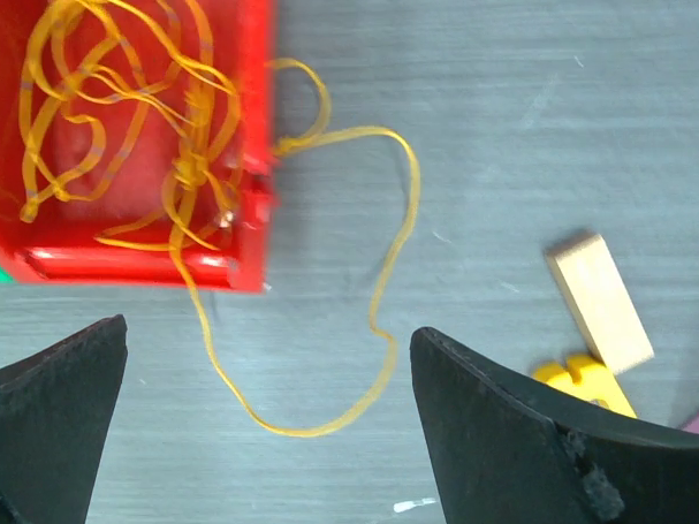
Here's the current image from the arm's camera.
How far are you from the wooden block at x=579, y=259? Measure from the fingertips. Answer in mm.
191 mm
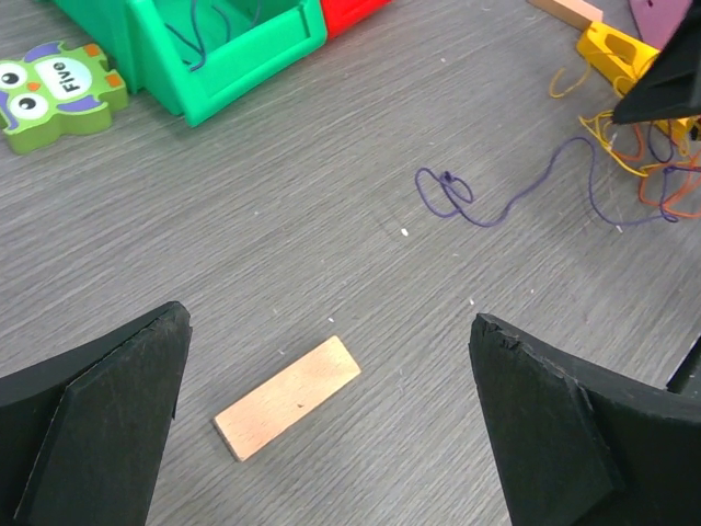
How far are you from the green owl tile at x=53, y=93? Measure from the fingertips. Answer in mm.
221 mm
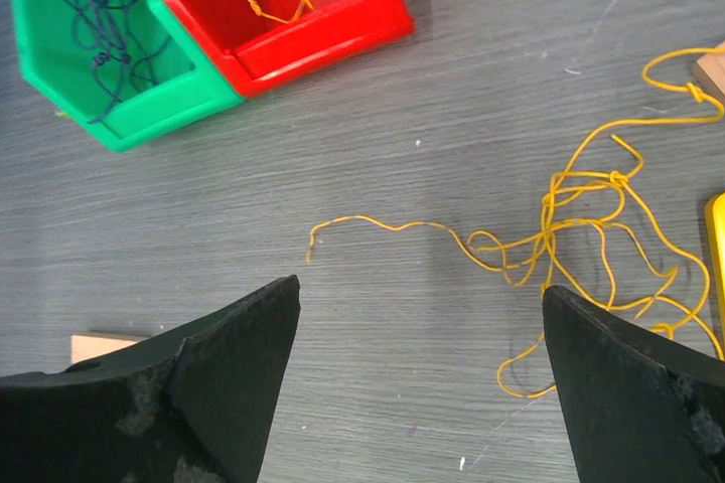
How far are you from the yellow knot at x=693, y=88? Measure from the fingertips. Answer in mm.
179 mm
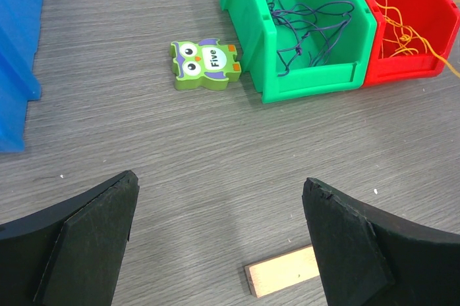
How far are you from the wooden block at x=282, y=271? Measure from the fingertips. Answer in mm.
132 mm
